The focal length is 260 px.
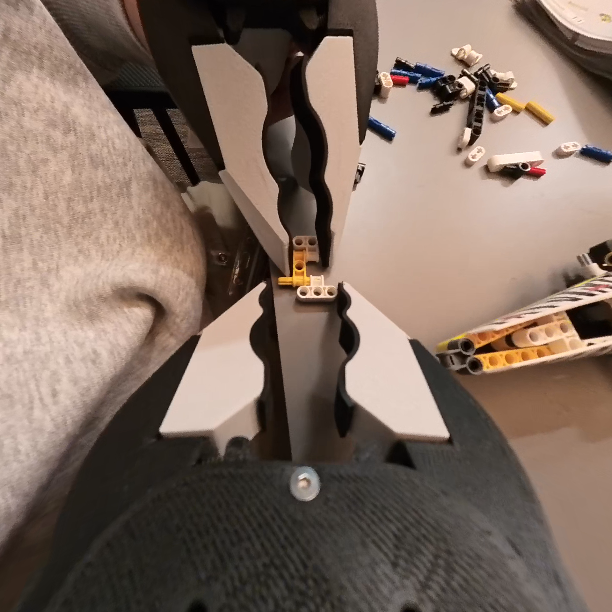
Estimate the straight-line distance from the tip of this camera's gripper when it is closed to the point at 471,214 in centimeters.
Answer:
12.6

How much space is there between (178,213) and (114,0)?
0.121 metres

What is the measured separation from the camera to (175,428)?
0.064 metres

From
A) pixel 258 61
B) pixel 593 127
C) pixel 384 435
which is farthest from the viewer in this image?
pixel 593 127

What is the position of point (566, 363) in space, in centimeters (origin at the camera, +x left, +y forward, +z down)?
(-15.4, 15.2, 3.4)

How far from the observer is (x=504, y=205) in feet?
0.589

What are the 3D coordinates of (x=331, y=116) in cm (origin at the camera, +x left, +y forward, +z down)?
(-1.2, 11.9, -8.8)

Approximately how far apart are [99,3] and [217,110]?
0.439 feet

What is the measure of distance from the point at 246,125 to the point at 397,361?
11.2 cm

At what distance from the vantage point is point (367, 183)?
7.04 inches

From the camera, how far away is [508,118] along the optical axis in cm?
20.0

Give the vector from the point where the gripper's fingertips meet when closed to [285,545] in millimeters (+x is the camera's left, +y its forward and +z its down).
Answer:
(3, -110, 54)

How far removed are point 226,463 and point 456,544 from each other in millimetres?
44

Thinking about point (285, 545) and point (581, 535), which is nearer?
point (285, 545)

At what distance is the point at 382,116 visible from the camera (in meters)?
0.195

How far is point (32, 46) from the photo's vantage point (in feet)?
0.390

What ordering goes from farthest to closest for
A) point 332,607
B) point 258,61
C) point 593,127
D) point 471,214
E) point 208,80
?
point 593,127, point 471,214, point 258,61, point 208,80, point 332,607

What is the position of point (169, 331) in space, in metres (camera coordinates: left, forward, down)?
(0.070, 0.131, 0.013)

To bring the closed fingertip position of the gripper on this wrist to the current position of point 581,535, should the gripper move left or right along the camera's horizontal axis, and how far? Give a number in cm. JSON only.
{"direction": "right", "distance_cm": 13.8}

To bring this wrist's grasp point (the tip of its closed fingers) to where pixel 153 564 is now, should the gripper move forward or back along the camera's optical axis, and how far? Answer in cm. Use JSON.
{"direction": "back", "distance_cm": 11.2}

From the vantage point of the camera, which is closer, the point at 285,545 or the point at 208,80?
the point at 285,545

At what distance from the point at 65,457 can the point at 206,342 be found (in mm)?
83

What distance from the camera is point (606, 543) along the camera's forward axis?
0.422ft

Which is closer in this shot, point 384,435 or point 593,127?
point 384,435

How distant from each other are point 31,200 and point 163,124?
51.7cm

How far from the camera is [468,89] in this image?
19.6 cm

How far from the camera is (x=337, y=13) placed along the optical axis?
106mm
